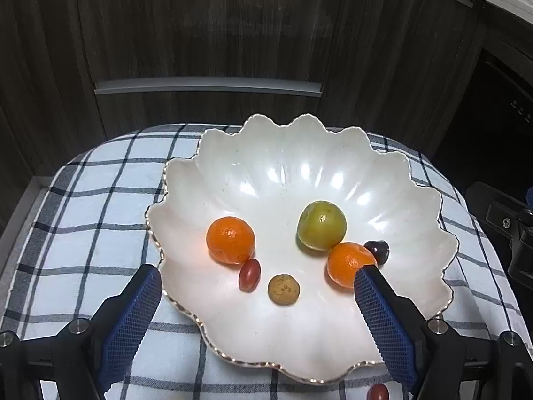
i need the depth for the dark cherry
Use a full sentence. The picture puts the dark cherry at a depth of 10.2 in.
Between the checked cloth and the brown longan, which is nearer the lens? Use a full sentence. Between the brown longan and the checked cloth, the one that comes first in depth is the brown longan.
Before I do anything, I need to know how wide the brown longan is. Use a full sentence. The brown longan has a width of 1.1 in.
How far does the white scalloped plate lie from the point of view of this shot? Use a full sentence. The distance from the camera to the white scalloped plate is 13.4 in.
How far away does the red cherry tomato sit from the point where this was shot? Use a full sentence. The red cherry tomato has a depth from the camera of 9.5 in.
